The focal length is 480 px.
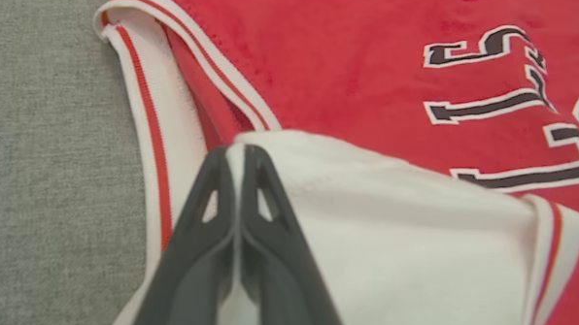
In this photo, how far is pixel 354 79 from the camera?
0.195 meters

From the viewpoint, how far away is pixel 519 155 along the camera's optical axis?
0.188 m

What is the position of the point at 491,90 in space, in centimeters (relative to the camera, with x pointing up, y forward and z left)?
(3.0, 20.3, -8.2)

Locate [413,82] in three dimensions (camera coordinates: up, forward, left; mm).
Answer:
(33, 202, -51)

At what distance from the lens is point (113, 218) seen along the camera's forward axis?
5.55 inches

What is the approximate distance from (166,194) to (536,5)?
22.7cm

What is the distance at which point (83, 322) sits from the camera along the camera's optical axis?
0.123m

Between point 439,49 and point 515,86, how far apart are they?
0.035 m

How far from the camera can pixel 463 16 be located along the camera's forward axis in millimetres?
233

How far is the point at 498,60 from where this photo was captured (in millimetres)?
213

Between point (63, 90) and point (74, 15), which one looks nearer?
point (63, 90)

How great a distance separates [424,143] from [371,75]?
3.7cm

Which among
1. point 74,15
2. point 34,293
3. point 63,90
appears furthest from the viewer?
point 74,15

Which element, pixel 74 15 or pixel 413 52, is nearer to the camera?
pixel 74 15

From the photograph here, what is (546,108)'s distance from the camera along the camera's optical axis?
0.655ft

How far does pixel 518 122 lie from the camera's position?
19.5cm

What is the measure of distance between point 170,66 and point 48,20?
0.199 feet

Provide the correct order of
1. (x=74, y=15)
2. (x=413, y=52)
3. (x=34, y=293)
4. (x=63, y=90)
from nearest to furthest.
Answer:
(x=34, y=293), (x=63, y=90), (x=74, y=15), (x=413, y=52)

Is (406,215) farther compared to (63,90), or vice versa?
(63,90)

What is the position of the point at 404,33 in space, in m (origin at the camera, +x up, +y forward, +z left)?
(0.059, 0.222, -0.052)

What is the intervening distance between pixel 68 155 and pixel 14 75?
1.70 inches

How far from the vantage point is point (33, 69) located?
164 millimetres

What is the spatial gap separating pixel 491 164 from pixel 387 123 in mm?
39
